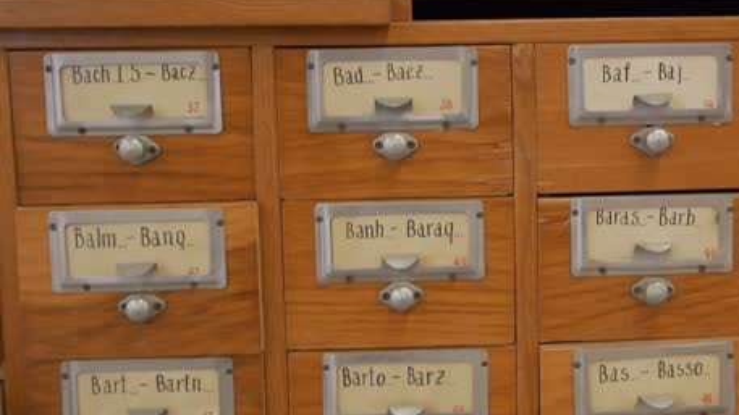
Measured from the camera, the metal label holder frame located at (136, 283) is 919 millimeters away.
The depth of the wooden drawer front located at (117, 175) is 914 millimeters.
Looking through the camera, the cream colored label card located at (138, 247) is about 918 millimeters away.
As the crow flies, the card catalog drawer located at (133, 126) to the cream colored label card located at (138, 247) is 80 millimeters.
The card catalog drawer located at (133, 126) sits 910 millimeters from the camera.
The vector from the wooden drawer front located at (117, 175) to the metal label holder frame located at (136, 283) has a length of 73 millimeters.
